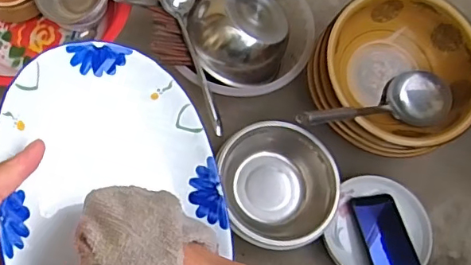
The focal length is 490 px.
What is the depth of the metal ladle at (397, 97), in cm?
75.5
